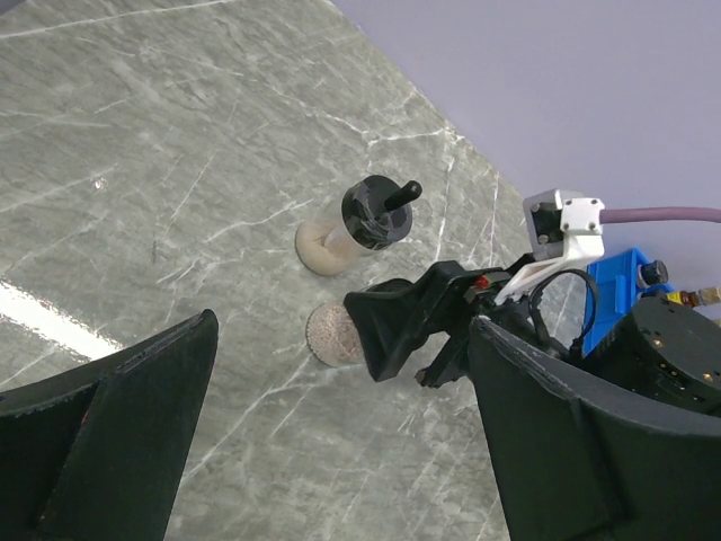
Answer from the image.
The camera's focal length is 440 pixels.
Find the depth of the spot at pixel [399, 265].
0.53 m
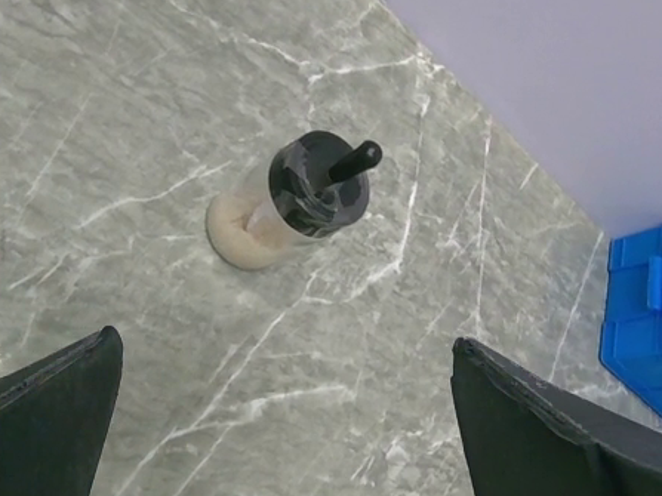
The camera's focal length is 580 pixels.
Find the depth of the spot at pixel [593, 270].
0.75 m
